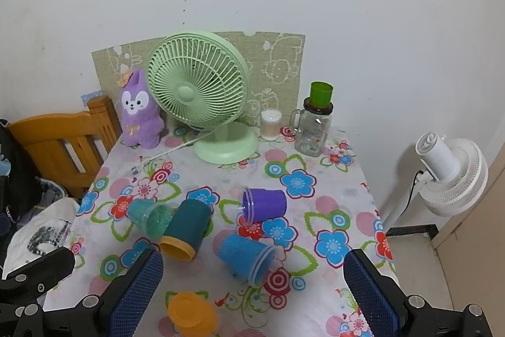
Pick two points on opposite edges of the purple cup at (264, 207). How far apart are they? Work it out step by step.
Physical size ≈ 5.8 cm
Edges: (264, 188), (264, 220)
Size in pixels = 220 − 188 = 32 px
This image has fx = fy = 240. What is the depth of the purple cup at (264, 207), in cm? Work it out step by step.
Distance from the camera = focal length × physical size / size in pixels = 240 × 5.8 / 32 = 43.5 cm
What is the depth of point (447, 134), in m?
0.688
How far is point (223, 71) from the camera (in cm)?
37.2
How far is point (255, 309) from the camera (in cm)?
35.2
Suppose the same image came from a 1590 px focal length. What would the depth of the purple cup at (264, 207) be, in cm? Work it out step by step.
Distance from the camera = focal length × physical size / size in pixels = 1590 × 5.8 / 32 = 288.2 cm
